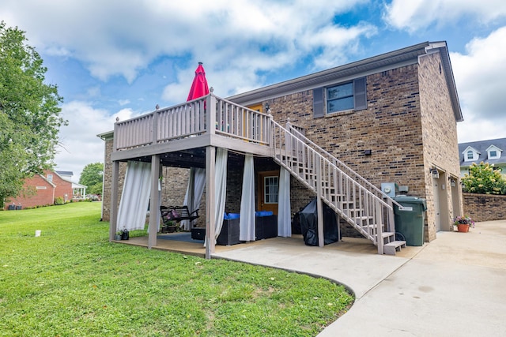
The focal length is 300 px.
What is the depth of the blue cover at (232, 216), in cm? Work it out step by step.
Edges: (223, 216), (239, 215)
Real span ≈ 39.0 cm
Span in the image = √((239 - 223)² + (216 - 215)²) = 16 px
Distance from the camera = focal length · real span / span in the image = 300 · 39.0 / 16 = 731.2 cm
